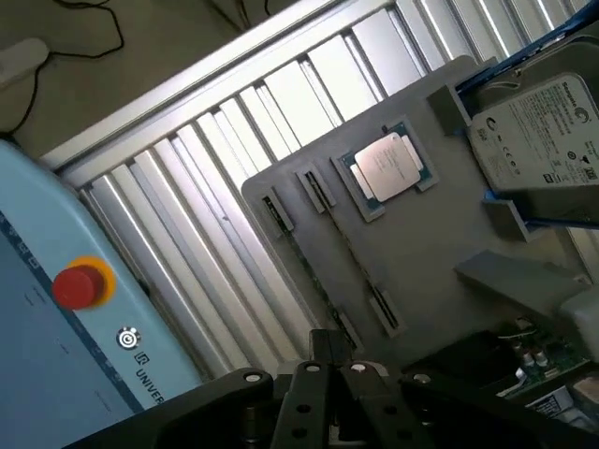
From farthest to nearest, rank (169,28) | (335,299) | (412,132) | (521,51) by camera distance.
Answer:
(169,28), (335,299), (412,132), (521,51)

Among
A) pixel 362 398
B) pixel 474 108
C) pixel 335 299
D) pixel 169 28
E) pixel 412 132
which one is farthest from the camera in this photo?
pixel 169 28

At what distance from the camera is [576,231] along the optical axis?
0.304 m

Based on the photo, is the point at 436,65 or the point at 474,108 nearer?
the point at 474,108

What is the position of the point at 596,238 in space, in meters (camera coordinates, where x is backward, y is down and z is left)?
(-0.306, 0.009, -0.250)

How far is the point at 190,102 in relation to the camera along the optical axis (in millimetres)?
289

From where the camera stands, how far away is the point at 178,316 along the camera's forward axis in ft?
1.006

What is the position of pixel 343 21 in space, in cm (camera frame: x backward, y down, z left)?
(-28.4, -16.2, -3.5)

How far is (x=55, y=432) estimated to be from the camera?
0.924 feet

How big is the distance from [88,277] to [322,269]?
0.167 m

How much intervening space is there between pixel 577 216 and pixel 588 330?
84 millimetres

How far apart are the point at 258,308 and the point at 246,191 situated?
0.097 m

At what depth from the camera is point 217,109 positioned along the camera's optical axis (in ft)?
0.958

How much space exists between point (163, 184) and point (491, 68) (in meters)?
0.247

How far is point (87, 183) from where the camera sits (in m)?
0.296

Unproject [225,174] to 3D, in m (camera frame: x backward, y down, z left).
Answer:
(-0.296, -0.044, 0.059)

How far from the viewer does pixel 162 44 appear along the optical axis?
107.7 cm

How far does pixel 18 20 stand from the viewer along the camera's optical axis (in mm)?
1079

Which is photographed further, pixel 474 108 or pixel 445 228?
pixel 445 228

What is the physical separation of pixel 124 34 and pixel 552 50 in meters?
1.208

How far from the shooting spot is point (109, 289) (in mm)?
261

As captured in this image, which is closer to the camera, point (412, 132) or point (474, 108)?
point (474, 108)

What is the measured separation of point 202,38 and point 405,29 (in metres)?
0.953
